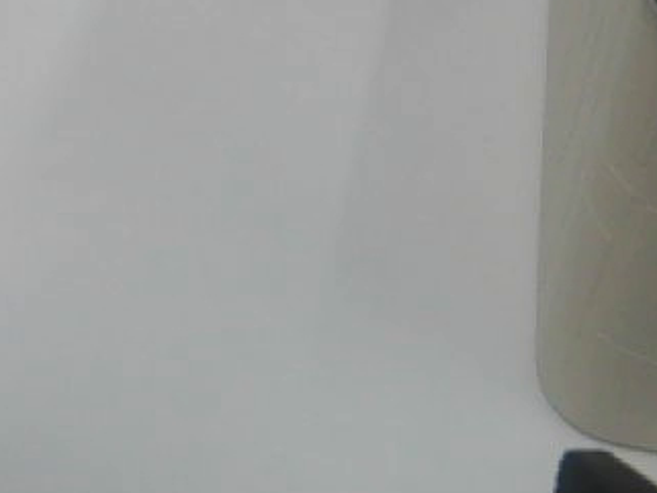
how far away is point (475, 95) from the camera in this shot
~52.1 cm
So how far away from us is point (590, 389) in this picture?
~37.6 cm
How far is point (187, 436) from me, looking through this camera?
~38.6 cm
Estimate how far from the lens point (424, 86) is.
~52.3 cm
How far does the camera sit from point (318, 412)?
~39.8 cm
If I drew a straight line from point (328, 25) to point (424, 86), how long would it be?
~6.6 cm
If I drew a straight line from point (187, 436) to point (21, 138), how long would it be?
~18.0 cm
